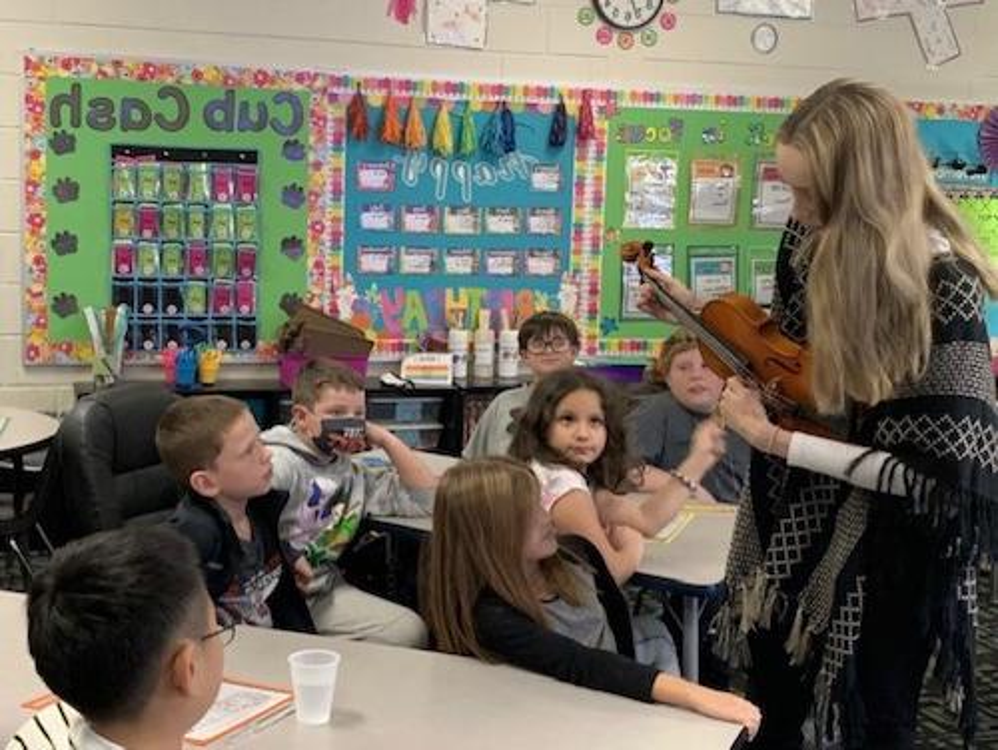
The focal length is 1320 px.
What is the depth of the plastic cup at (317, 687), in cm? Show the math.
Edge pixels: (314, 648), (314, 725)
Actual size ≈ 11.2 cm
Size in the image = 725 - 648 = 77 px
Distance = focal length × actual size / size in the image = 1320 × 11.2 / 77 = 192.0 cm
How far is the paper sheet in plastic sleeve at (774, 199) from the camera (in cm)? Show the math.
Edge pixels: (773, 163), (769, 228)
Actual size ≈ 30.2 cm
Size in the image = √((773 - 769)² + (228 - 163)²) = 65 px
Distance = focal length × actual size / size in the image = 1320 × 30.2 / 65 = 613.3 cm
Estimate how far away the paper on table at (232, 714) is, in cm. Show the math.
Edge pixels: (186, 737), (292, 699)
Actual size ≈ 16.7 cm
Size in the image = √((292 - 186)² + (737 - 699)²) = 113 px
Distance = focal length × actual size / size in the image = 1320 × 16.7 / 113 = 195.1 cm
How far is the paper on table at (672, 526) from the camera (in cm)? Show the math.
Edge pixels: (661, 541), (691, 511)
Actual size ≈ 10.7 cm
Size in the image = √((691 - 661)² + (541 - 511)²) = 42 px
Distance = focal length × actual size / size in the image = 1320 × 10.7 / 42 = 336.3 cm
